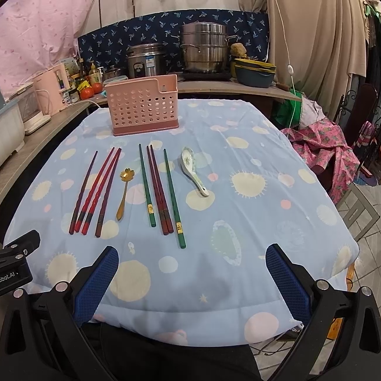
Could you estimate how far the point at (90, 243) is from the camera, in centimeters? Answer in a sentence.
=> In this image, the depth of the point at (90, 243) is roughly 23.1 centimeters.
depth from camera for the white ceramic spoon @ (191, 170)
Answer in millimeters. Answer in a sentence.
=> The estimated depth of the white ceramic spoon @ (191, 170) from the camera is 336 millimeters.
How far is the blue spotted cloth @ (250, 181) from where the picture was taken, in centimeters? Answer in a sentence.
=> The blue spotted cloth @ (250, 181) sits 31.5 centimeters from the camera.
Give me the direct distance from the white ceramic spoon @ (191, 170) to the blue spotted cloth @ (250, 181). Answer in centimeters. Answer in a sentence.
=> The blue spotted cloth @ (250, 181) lies at a distance from the white ceramic spoon @ (191, 170) of about 11.2 centimeters.
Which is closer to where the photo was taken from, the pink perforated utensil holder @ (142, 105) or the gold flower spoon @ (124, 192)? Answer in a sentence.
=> In the comparison between the pink perforated utensil holder @ (142, 105) and the gold flower spoon @ (124, 192), the closer to the camera is the gold flower spoon.
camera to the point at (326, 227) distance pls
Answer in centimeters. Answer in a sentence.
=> Measured from the camera, the point at (326, 227) is 23.9 centimeters away.
